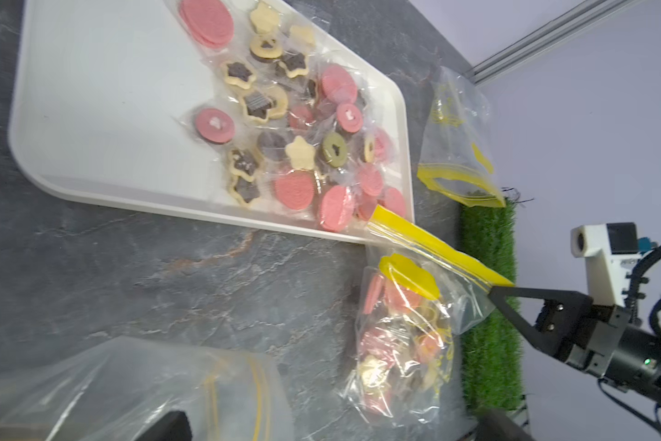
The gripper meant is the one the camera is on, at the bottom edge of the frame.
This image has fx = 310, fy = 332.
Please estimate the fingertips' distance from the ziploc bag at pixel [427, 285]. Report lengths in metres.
I'd put it at 0.26 m.
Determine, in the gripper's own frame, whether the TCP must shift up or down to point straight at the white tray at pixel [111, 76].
In the end effector's frame, the vertical direction toward the white tray at pixel [111, 76] is up.
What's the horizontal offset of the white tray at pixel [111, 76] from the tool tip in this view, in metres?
0.15 m to the left.
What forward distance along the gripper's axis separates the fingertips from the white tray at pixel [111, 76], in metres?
The white tray at pixel [111, 76] is 0.19 m ahead.
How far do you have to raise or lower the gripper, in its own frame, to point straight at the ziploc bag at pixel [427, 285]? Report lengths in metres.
The TCP, moving up or down in gripper coordinates to center on the ziploc bag at pixel [427, 285], needs to go 0.09 m down.
